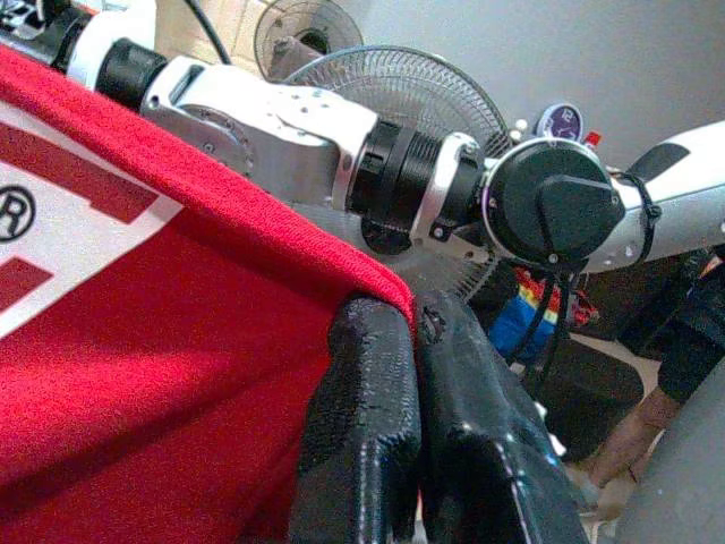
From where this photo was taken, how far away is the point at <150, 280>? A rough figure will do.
approximately 114 millimetres
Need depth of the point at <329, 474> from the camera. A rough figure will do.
approximately 58 millimetres
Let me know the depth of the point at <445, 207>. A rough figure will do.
approximately 259 millimetres
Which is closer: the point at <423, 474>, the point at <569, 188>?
the point at <423, 474>
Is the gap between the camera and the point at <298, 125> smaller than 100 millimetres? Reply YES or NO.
NO
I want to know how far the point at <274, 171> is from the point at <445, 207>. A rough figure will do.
approximately 97 millimetres
